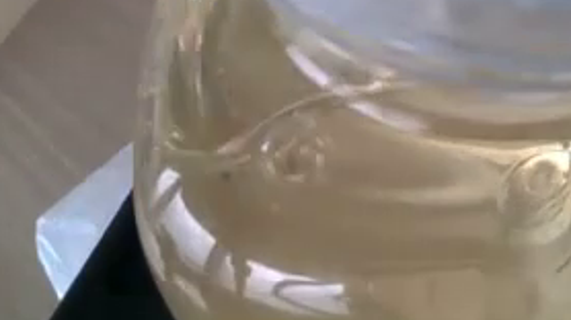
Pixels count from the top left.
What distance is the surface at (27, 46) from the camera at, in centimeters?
Around 61.7 cm
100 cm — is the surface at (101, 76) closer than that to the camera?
Yes
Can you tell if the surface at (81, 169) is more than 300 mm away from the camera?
Yes
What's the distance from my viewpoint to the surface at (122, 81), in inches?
Around 21.2 in
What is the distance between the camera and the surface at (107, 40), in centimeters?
Around 57.0 cm
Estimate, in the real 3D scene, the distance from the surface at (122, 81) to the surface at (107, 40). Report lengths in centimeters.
Around 5.3 cm
